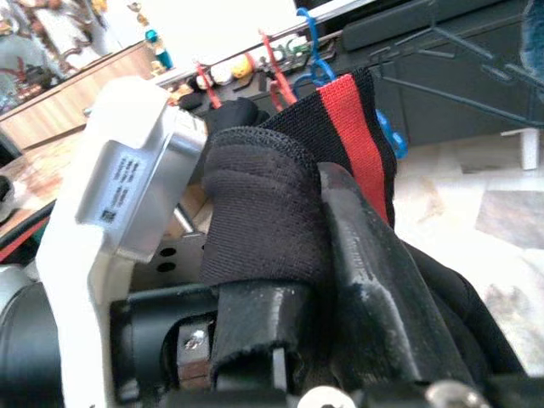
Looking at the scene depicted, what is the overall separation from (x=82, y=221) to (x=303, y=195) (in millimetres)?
60

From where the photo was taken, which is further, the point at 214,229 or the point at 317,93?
the point at 317,93

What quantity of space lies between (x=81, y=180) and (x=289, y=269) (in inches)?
2.41

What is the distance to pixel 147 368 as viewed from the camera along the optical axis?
93 mm

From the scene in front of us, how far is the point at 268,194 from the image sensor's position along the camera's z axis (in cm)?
6.4

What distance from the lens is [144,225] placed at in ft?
0.304

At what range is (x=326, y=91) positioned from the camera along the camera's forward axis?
0.103m

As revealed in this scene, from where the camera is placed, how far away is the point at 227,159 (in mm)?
69

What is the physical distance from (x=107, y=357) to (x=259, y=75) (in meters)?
1.143

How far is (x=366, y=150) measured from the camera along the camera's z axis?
11.4 cm

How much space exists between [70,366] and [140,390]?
0.019 metres

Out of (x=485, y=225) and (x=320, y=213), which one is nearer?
(x=320, y=213)

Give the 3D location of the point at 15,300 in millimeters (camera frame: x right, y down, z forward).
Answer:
(-80, 34, 108)

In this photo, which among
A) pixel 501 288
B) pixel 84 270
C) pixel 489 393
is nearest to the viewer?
pixel 489 393

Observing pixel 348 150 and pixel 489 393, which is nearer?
pixel 489 393

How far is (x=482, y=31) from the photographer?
882 mm

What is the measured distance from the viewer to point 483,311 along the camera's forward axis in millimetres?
126

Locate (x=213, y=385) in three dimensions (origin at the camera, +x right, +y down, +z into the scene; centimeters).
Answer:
(-1.1, 3.7, 6.5)

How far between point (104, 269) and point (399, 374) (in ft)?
0.244

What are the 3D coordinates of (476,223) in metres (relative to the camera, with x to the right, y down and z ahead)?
(0.654, 0.092, 1.064)

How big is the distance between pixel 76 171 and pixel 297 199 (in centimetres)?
6.0

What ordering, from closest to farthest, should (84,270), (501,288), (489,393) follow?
(489,393) < (84,270) < (501,288)

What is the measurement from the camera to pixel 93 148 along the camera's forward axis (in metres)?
0.087
